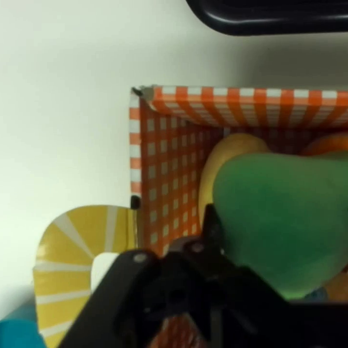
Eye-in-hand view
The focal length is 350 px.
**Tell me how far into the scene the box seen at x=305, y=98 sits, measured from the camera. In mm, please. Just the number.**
128

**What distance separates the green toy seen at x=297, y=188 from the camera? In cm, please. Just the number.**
13.6

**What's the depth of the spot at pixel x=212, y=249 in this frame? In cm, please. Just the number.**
12.0

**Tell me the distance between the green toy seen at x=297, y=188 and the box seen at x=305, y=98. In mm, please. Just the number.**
35

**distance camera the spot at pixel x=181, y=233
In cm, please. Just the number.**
20.4

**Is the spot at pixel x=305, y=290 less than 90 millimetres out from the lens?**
No

